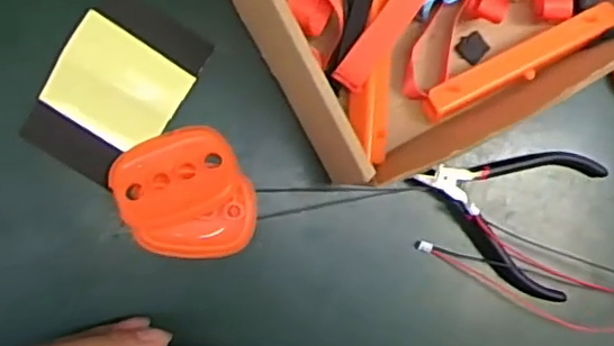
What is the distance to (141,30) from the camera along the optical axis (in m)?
0.349

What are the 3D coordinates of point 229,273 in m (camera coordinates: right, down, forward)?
(-0.041, 0.053, 0.349)

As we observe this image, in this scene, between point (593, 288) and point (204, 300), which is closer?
point (204, 300)

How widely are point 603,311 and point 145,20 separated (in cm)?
30.8

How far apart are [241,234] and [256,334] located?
2.09 inches

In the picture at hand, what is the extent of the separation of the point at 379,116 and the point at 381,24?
0.048 metres

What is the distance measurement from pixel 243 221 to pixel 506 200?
151 mm

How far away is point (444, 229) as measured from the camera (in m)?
0.369

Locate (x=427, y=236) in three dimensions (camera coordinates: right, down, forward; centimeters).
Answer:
(6.8, 3.6, 36.8)

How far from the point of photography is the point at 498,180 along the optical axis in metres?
0.373

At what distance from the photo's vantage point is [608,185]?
1.302ft

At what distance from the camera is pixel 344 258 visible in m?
0.357

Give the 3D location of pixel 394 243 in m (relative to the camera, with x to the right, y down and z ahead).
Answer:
(0.048, 0.039, 0.363)

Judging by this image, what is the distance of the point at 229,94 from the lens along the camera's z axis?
0.353 meters

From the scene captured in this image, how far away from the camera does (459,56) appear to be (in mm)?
372

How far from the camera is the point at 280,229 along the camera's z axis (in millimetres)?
353

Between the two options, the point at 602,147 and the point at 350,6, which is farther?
the point at 602,147

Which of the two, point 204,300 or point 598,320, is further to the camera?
point 598,320

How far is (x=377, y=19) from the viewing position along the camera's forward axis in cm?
34.1

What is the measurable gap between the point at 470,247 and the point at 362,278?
0.065 m

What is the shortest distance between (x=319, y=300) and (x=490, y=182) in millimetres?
118
